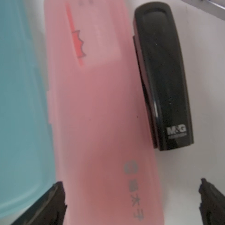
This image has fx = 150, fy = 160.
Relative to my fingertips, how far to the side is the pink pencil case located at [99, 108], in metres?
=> Should be 0.029 metres to the left.
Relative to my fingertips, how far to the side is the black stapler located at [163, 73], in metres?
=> Should be 0.020 metres to the right.
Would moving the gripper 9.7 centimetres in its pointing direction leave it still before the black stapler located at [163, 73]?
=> No.
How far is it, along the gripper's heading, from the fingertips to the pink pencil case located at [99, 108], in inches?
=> 1.9 inches forward.
